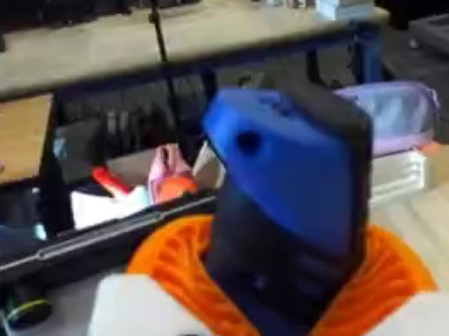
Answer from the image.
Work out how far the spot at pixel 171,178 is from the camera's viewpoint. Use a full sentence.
The camera is separated from the spot at pixel 171,178 by 1.03 m.

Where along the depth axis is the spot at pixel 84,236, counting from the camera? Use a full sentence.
The distance between the lens and the spot at pixel 84,236 is 0.31 m.

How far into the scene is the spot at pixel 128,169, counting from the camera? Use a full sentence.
Measured from the camera, the spot at pixel 128,169 is 1.21 m away.

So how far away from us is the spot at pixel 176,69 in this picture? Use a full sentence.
The spot at pixel 176,69 appears at a camera distance of 2.22 m.

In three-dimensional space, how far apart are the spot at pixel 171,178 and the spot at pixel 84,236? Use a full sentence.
The vector from the spot at pixel 171,178 to the spot at pixel 84,236 has a length of 0.72 m.

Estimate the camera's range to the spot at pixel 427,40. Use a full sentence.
The photo places the spot at pixel 427,40 at a depth of 4.14 m.

